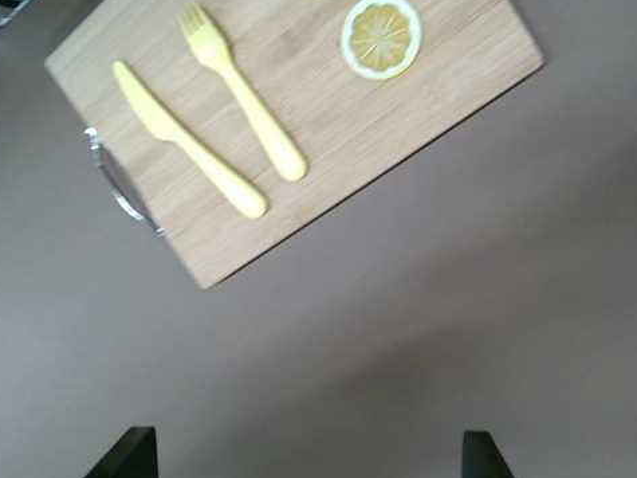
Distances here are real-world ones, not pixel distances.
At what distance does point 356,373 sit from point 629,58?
0.33 m

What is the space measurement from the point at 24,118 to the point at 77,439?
0.34 m

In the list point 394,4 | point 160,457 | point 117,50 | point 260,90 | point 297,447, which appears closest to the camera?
point 394,4

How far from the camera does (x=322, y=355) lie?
1.527 ft

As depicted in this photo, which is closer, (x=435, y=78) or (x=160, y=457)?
(x=435, y=78)

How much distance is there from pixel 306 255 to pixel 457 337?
14.6 cm

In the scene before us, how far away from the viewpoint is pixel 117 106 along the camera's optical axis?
0.45m

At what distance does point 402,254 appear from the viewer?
42.5cm

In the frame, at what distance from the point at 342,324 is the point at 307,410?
0.10 meters

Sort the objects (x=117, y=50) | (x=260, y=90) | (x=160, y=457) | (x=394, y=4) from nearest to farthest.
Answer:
(x=394, y=4), (x=260, y=90), (x=117, y=50), (x=160, y=457)

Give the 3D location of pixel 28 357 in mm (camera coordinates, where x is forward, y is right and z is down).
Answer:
(559, -305, 126)

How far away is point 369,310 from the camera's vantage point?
444 millimetres

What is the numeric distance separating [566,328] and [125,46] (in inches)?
16.75

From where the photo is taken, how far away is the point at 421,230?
16.41 inches

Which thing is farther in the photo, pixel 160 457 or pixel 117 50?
pixel 160 457

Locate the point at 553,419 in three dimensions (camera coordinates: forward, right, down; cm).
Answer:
(42.2, 19.8, 15.2)

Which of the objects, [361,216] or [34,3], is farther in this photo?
[34,3]

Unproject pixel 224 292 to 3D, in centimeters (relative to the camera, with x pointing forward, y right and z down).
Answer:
(47.8, -8.5, 4.8)

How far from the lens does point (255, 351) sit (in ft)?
1.58

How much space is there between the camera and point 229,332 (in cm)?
48.5

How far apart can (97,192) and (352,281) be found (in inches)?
9.83

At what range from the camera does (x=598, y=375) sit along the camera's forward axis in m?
0.40

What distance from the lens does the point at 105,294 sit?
514 millimetres
